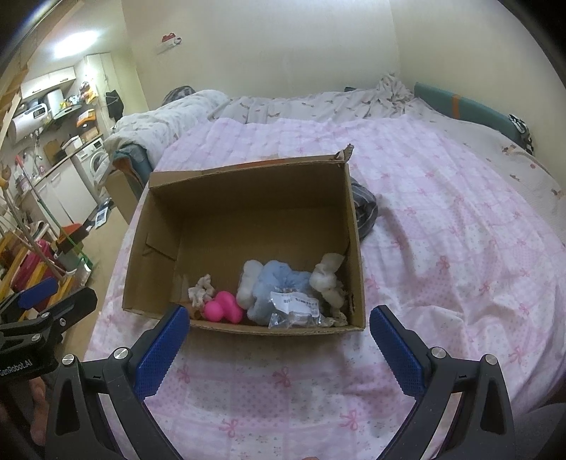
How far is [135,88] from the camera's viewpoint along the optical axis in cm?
226.3

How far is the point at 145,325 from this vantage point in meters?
0.277

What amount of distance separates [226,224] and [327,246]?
16.6 centimetres

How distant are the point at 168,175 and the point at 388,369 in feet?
1.401

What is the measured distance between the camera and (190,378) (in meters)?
0.224

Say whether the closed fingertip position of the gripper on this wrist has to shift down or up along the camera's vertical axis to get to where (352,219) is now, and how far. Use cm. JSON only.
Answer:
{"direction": "up", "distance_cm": 6.3}

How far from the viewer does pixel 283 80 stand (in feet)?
4.330

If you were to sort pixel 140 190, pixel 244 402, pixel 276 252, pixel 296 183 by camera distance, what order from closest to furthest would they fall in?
pixel 244 402 → pixel 296 183 → pixel 276 252 → pixel 140 190

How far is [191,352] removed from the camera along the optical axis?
248 mm

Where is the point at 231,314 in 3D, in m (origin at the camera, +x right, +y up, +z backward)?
(-0.063, -0.087, -0.261)

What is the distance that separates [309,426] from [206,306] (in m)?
0.194

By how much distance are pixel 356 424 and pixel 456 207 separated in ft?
1.339

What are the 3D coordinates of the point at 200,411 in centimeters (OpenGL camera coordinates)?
(-9.7, -19.9, -19.1)

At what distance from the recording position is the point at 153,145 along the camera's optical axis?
540 mm

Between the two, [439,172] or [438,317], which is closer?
[438,317]

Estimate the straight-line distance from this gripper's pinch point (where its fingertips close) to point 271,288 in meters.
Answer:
0.122

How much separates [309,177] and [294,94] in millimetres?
1582

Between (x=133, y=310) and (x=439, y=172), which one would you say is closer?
(x=133, y=310)

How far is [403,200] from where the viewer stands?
0.371m

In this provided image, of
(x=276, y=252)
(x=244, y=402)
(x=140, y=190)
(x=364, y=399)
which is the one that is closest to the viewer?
(x=364, y=399)

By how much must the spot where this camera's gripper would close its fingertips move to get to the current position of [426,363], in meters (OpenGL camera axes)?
(0.051, -0.006, 0.073)

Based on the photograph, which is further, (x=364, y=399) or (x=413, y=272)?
(x=413, y=272)

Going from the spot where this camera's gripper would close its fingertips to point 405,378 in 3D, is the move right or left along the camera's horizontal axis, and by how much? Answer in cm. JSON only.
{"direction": "right", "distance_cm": 4.7}

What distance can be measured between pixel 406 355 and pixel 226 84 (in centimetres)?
185.6

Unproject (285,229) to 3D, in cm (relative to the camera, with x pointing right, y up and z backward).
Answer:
(0.6, 2.4, -32.6)

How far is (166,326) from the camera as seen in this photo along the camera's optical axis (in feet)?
0.274

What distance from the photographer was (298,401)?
191 mm
